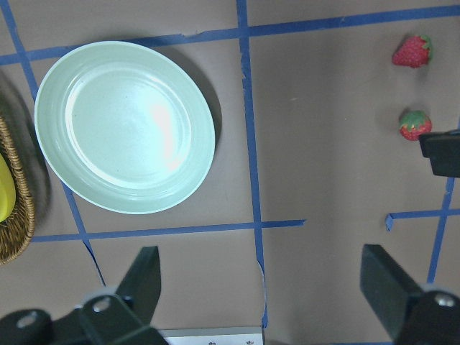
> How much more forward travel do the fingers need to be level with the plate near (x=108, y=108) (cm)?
22.6
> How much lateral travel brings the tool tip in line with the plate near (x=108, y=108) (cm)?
15.7 to the left
